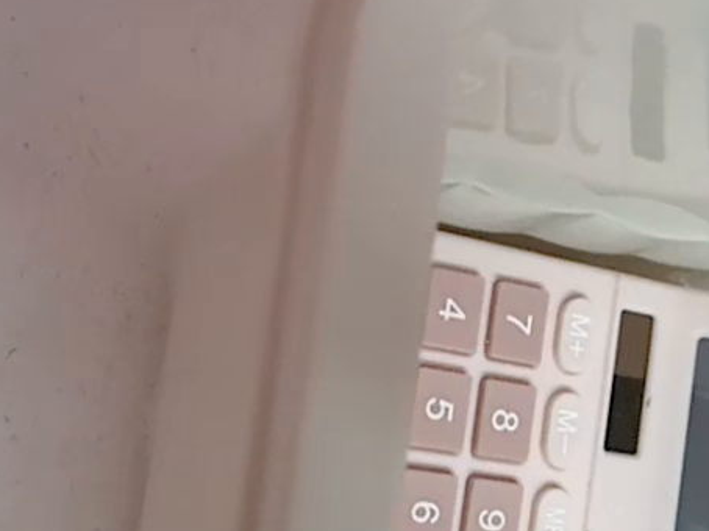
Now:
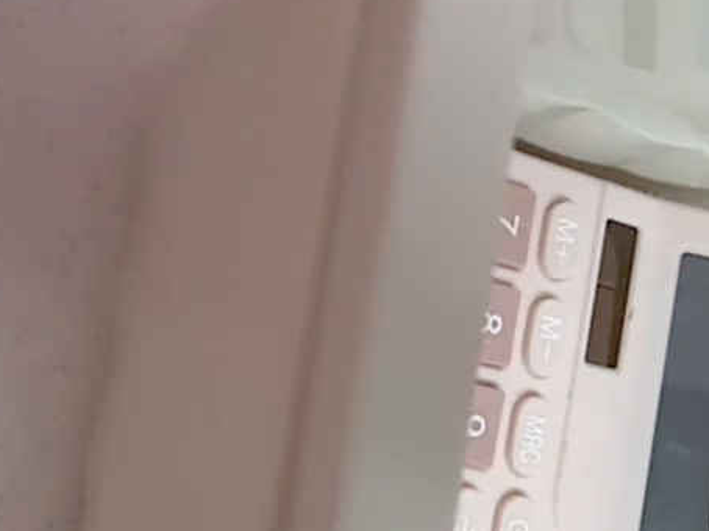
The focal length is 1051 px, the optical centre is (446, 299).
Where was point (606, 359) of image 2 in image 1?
[626, 447]
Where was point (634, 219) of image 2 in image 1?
[650, 308]
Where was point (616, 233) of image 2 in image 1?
[631, 323]
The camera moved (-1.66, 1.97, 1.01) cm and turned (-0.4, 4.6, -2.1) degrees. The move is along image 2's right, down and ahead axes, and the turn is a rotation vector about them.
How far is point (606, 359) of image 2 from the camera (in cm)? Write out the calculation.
In image 1: (626, 447)
Lens distortion: small, but non-square pixels can throw off triangulation
Depth: about 24.4 cm
